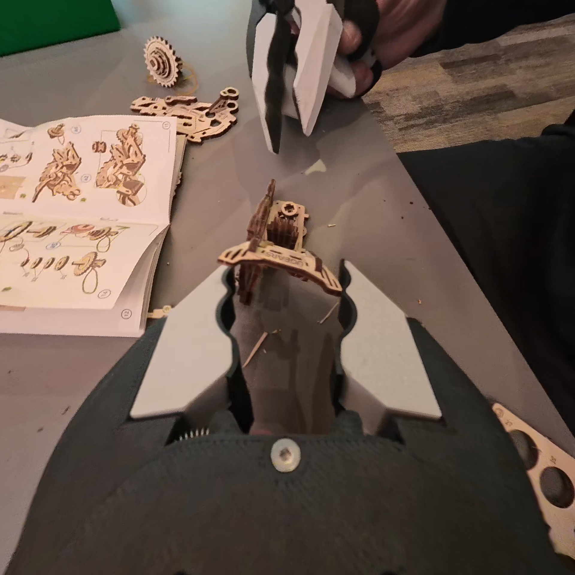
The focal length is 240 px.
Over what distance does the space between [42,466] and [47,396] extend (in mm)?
37

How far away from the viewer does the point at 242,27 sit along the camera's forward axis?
27.6cm

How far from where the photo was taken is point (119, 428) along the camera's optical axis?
5.7 cm

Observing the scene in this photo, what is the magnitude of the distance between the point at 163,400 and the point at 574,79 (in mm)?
2511

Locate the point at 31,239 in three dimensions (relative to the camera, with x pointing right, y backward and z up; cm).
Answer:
(-17.1, -16.1, 3.2)

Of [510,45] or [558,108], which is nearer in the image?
[558,108]

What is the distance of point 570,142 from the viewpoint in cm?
24.1

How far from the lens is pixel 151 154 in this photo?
7.56 inches

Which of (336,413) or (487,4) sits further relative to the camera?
(487,4)

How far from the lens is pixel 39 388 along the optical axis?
14.8 centimetres

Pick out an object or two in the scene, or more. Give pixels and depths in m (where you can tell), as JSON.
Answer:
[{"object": "small wooden model assembly", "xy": [277, 246]}, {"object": "open instruction booklet", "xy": [78, 217], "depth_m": 0.184}, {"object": "punched sheet", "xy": [541, 473], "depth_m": 0.147}, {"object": "grey table", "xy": [358, 217], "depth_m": 0.202}, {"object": "gear wheel", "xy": [163, 62], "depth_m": 0.220}]

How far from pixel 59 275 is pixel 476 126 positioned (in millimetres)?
1759

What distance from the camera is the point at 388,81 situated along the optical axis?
1.321m

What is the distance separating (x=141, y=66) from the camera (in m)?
0.246

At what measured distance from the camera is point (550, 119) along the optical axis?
4.212 ft

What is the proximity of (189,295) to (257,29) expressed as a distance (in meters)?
0.220

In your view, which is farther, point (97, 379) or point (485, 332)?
point (485, 332)

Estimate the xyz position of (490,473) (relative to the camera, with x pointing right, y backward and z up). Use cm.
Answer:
(4.2, -5.0, -3.8)
